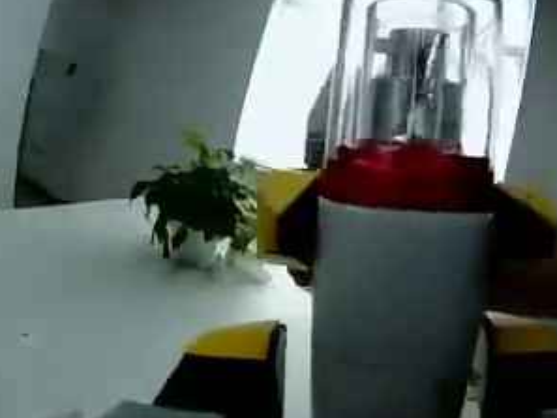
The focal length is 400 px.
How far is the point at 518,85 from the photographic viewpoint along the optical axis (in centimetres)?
202.7

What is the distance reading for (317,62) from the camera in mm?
2481

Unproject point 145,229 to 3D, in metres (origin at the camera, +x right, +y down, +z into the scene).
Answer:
(-0.471, 0.085, 1.339)

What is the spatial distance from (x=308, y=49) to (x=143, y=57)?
1.346 m

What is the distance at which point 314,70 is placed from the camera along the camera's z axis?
249.6 cm

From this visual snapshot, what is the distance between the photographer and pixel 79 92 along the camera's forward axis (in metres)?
3.067

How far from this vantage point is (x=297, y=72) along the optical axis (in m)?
2.534

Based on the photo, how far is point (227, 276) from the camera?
44.70 inches

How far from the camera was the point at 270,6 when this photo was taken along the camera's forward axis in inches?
98.94

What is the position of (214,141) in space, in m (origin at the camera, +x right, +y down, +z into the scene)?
(-0.452, -0.450, 2.714)

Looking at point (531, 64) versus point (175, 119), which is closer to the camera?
point (531, 64)

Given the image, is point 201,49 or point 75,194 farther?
point 75,194

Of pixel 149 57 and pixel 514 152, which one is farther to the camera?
pixel 149 57

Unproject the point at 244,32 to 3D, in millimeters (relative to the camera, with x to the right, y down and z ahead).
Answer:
(-282, -1206, 2586)

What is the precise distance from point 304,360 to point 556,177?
2.090 meters

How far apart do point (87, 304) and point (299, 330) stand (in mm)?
482

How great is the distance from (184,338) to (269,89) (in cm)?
212.8

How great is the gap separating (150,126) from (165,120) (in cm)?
14.5

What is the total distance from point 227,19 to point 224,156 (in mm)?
1852

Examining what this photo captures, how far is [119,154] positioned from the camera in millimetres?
2978

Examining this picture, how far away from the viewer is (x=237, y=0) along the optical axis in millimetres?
2584

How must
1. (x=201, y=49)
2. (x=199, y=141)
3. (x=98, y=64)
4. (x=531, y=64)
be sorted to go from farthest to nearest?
1. (x=98, y=64)
2. (x=201, y=49)
3. (x=531, y=64)
4. (x=199, y=141)

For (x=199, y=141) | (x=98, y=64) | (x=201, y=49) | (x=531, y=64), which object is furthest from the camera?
(x=98, y=64)
